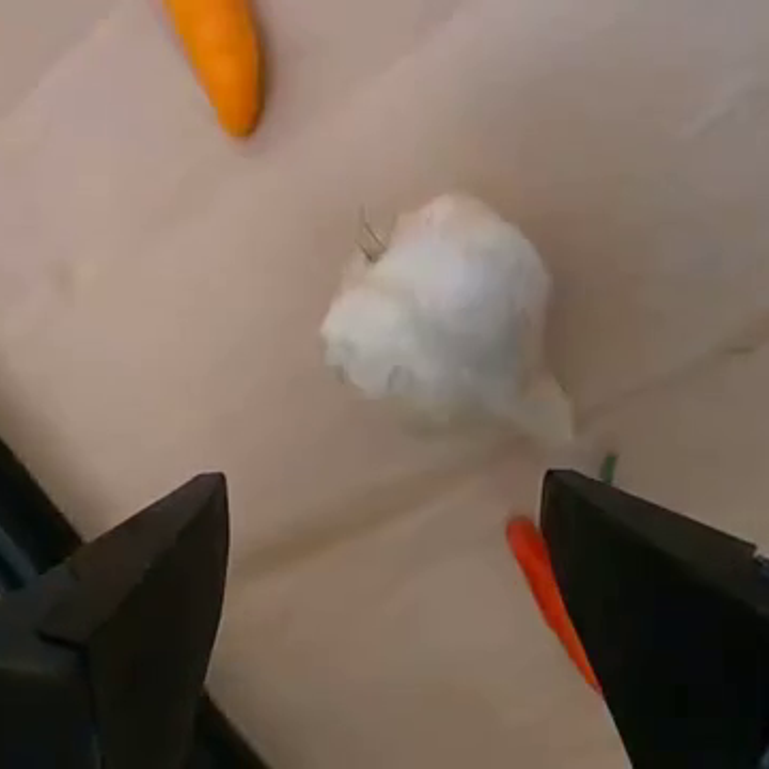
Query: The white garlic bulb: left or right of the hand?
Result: right
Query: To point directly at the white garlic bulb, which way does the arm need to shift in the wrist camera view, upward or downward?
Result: up
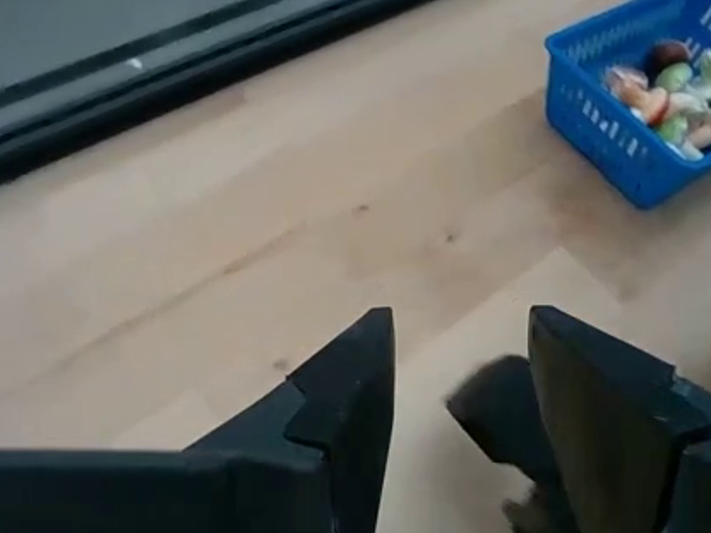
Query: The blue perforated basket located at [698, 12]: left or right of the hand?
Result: right
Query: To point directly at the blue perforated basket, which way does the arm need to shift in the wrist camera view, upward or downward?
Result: up
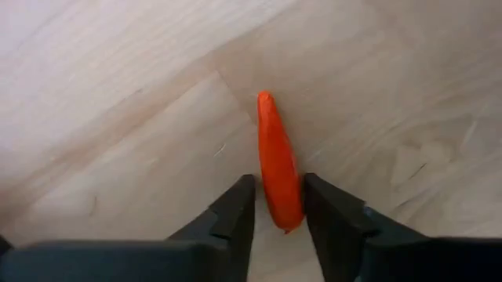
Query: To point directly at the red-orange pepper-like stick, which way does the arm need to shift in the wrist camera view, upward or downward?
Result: up
